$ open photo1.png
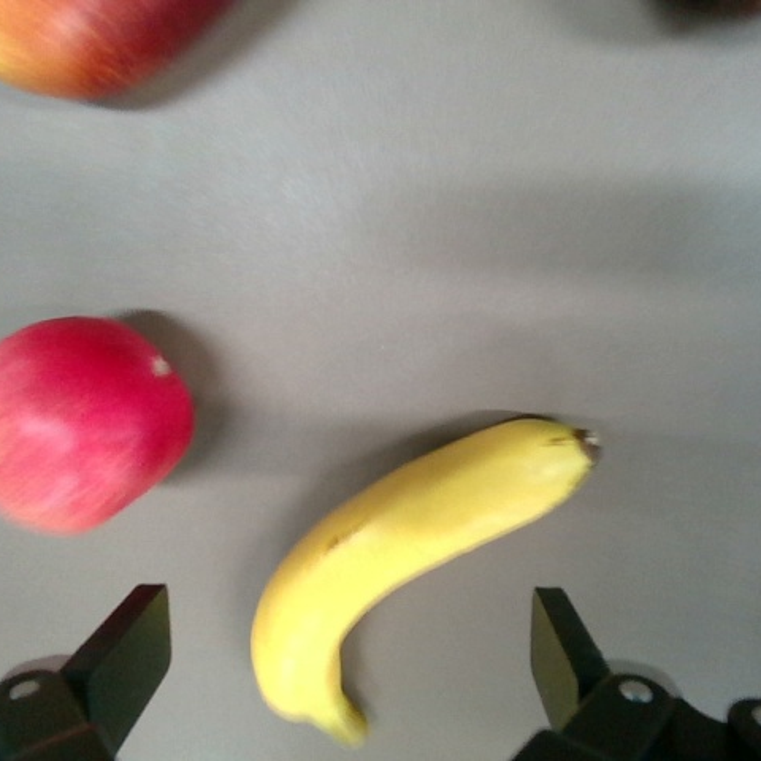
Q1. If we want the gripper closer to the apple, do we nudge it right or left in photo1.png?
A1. left

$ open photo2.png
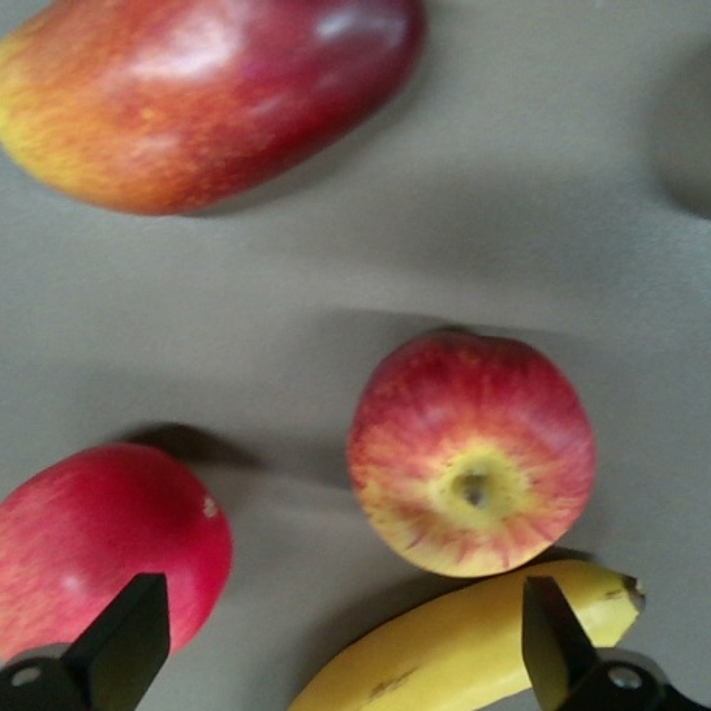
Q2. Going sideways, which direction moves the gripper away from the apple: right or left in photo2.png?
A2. left

